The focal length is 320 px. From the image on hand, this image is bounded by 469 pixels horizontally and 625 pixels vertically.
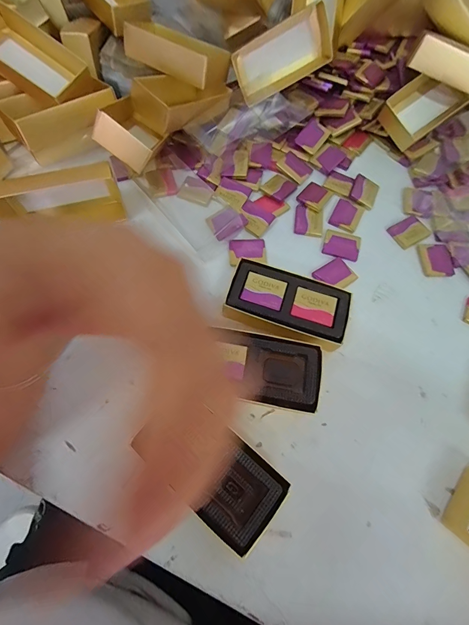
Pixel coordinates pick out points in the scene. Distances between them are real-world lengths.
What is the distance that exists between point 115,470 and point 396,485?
0.24 meters

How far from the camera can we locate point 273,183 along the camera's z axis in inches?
15.18

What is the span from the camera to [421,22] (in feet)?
1.34

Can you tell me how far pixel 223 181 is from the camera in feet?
1.26

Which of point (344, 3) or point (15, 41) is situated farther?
point (344, 3)

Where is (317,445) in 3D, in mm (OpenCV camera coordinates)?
(73, 117, 279)

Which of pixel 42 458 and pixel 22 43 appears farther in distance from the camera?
pixel 22 43

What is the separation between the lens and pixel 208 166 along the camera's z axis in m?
0.39

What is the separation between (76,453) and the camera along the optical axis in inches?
10.67

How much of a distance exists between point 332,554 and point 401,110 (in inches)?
19.51

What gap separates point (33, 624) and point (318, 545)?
201mm

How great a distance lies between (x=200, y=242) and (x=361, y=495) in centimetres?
28.7

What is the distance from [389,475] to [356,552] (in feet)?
0.21

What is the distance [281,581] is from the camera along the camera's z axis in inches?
9.44

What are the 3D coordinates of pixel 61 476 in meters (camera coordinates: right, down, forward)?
(-0.144, 0.137, 0.265)

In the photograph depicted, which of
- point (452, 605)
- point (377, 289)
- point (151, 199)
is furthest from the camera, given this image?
point (151, 199)

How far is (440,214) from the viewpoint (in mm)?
376

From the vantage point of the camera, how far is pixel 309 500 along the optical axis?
10.29 inches

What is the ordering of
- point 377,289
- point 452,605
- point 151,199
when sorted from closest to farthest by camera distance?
point 452,605 < point 377,289 < point 151,199

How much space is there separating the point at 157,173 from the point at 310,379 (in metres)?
0.30

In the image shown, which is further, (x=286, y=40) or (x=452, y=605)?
(x=286, y=40)

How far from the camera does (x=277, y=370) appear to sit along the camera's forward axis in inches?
10.88

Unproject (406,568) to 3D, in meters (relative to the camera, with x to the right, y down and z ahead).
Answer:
(0.133, 0.199, 0.246)
